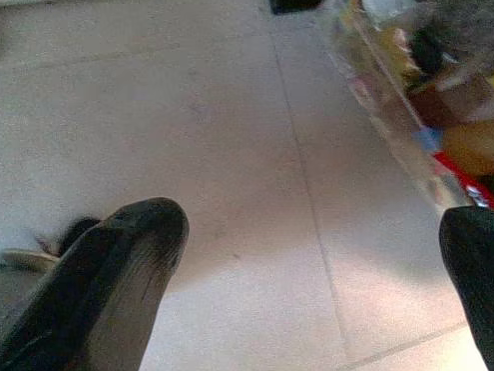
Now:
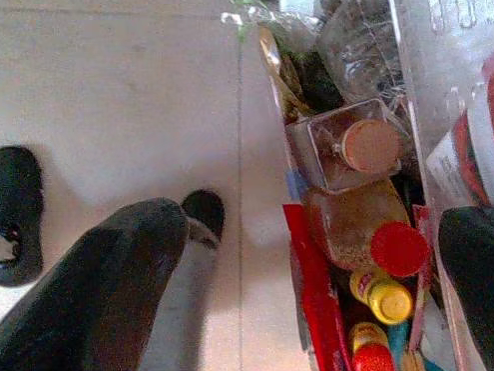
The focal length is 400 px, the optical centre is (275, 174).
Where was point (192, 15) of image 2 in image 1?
[230, 36]
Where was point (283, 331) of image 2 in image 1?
[371, 296]
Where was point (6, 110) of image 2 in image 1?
[84, 155]
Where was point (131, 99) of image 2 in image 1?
[195, 119]
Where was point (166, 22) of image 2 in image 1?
[210, 46]
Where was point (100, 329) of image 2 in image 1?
on the gripper
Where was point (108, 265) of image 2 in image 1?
on the gripper
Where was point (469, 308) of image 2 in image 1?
on the gripper
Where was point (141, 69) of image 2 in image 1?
[197, 91]
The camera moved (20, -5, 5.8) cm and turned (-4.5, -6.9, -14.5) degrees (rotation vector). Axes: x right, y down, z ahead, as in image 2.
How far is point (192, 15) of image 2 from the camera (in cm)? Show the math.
In image 1: (230, 36)
Lens distortion: small
Without the rotation = (230, 36) rotated by (4.5, 6.9, 14.5) degrees = (318, -1)
Parallax in x = 318 - 192 = 126 px
Pixels from centre = 318 - 275 = 43 px
Depth = (focal length * move right - pixels from centre * move ahead) / parallax = (400 * 20 - 43 * 5.8) / 126 = (8000 - 249.4) / 126 = 7750.6 / 126 = 61.5 cm
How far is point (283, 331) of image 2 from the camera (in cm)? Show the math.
In image 1: (371, 296)
Lens distortion: small
Without the rotation = (371, 296) rotated by (4.5, 6.9, 14.5) degrees = (390, 292)
Parallax in x = 390 - 283 = 107 px
Pixels from centre = 390 - 275 = 115 px
Depth = (focal length * move right - pixels from centre * move ahead) / parallax = (400 * 20 - 115 * 5.8) / 107 = (8000 - 667) / 107 = 7333 / 107 = 68.5 cm
